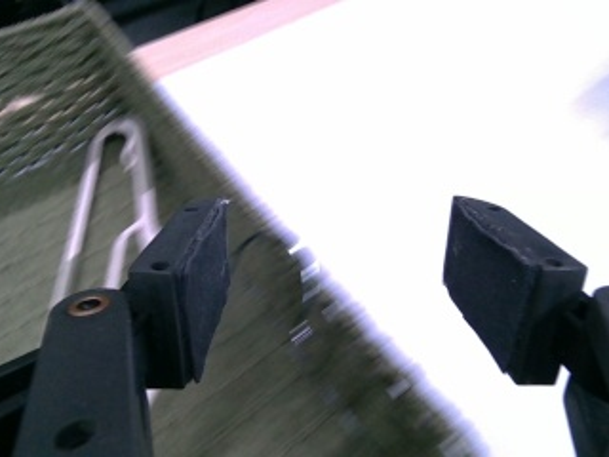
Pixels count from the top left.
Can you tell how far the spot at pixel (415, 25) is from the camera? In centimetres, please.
49.6
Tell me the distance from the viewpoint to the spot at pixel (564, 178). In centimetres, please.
36.4
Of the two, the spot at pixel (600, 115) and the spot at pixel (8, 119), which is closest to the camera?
spot at pixel (8, 119)
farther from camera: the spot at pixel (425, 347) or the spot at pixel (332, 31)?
spot at pixel (332, 31)
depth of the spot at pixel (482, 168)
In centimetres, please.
36.9
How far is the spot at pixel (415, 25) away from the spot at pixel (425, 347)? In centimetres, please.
39.5
